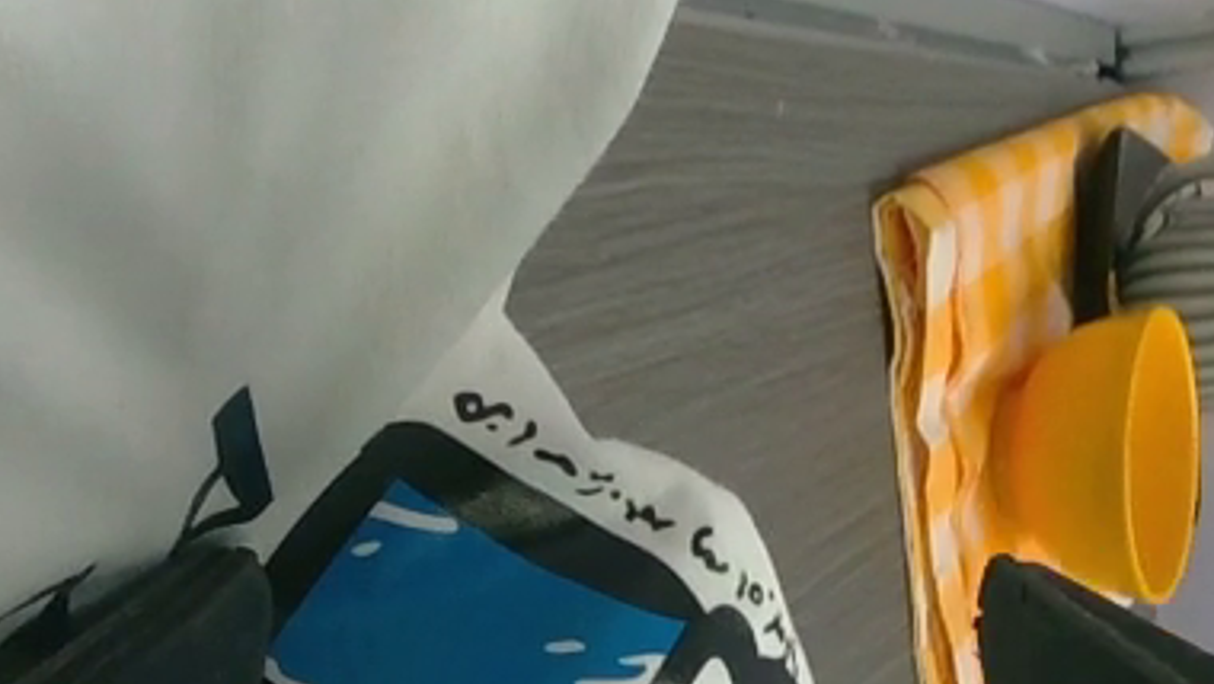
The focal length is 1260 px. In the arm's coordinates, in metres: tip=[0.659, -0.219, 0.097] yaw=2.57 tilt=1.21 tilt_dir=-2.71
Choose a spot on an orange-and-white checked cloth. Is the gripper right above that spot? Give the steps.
Orange-and-white checked cloth: pixel (975, 231)
Spot straight below the gripper: (543, 555)
Gap right in the picture ~ 0.290 m
Gap up in the picture ~ 0.085 m
Picture right, in the arm's axes = (cos(yaw), sin(yaw)) = (cos(2.57), sin(2.57)) = (-0.841, 0.541)
Picture up, in the arm's axes = (-sin(yaw), cos(yaw)) = (-0.541, -0.841)
Move = gap right * picture right + gap up * picture up = 0.290 * (-0.841, 0.541) + 0.085 * (-0.541, -0.841) = (-0.290, 0.085) m
New position = tip + move = (0.659, -0.219) + (-0.290, 0.085) = (0.369, -0.134) m
Distance to move = sqrt((-0.290)**2 + 0.085**2) = 0.302 m
Lined up (within 0.02 m)? 0.302 >= 0.02, so no
